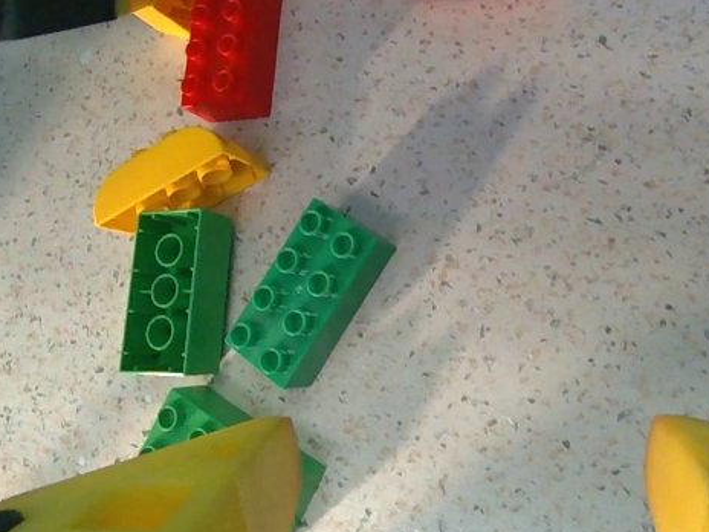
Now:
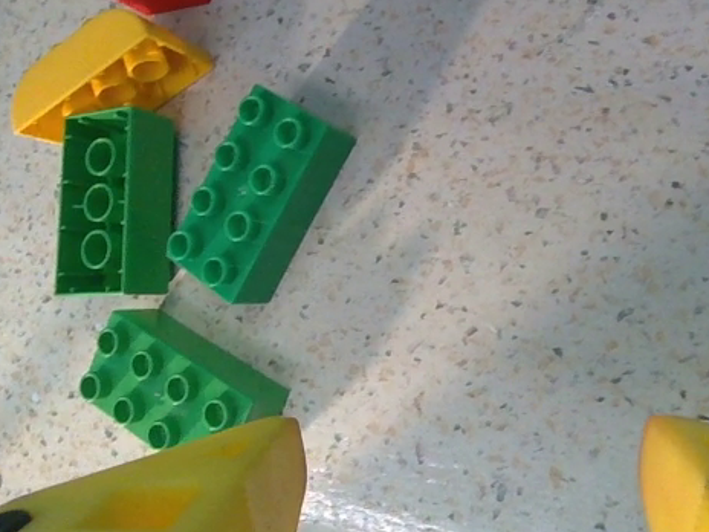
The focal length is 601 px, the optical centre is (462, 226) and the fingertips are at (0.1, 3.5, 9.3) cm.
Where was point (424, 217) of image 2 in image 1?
[453, 320]
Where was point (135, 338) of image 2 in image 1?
[191, 415]
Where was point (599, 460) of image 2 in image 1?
out of view
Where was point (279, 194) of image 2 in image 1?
[331, 296]
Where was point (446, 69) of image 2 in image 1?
[477, 194]
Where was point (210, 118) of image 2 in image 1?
[263, 218]
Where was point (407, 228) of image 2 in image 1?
[438, 328]
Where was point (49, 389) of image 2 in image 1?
[96, 453]
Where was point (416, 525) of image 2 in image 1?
out of view
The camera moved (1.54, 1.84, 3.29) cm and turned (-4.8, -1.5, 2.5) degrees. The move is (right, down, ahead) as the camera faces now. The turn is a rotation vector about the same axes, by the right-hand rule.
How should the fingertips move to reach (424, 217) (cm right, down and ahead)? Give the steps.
Match in image 1: (453, 320)
Lens distortion: small
With the camera's turn undone = (453, 320) rotated by (4.8, 1.5, -2.5) degrees = (472, 269)
Shift in y = 269 - 217 = 52 px
Pixels from centre = 269 - 226 = 43 px
Depth = (focal length · move down - pixels from centre · move ahead) / shift = (601 · 1.84 - 43 · 3.29) / 52 = (1105.84 - 141.47) / 52 = 964.37 / 52 = 18.5 cm
Right of the camera = (x - centre x) · depth / focal length = (424 - 462) · 18.5 / 601 = -1.2 cm
Down from the camera = (y - centre y) · depth / focal length = (217 - 226) · 18.5 / 601 = -0.3 cm
Offset = (right, down, depth) - fingertips = (-1.2, -0.3, 18.5) - (0.1, 3.5, 9.3) = (-1.3, -3.8, 9.2) cm
Between the fingers? no
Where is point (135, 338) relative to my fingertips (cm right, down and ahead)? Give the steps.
Match in image 1: (191, 415)
Lens distortion: small
With the camera's turn undone = (191, 415) rotated by (4.8, 1.5, -2.5) degrees = (223, 370)
Shift in x = 223 - 135 = 88 px
Pixels from centre = 223 - 462 = -239 px
Depth = (focal length · move right - pixels from centre · move ahead) / shift = (601 · 1.54 - (-239) · 3.29) / 88 = (925.54 - (-786.31)) / 88 = 1711.85 / 88 = 19.5 cm
Right of the camera ≈ -10.8 cm
Down from the camera ≈ 3.7 cm
Offset = (right, down, depth) - fingertips = (-10.8, 3.7, 19.5) - (0.1, 3.5, 9.3) = (-10.9, 0.2, 10.2) cm
Between the fingers? no
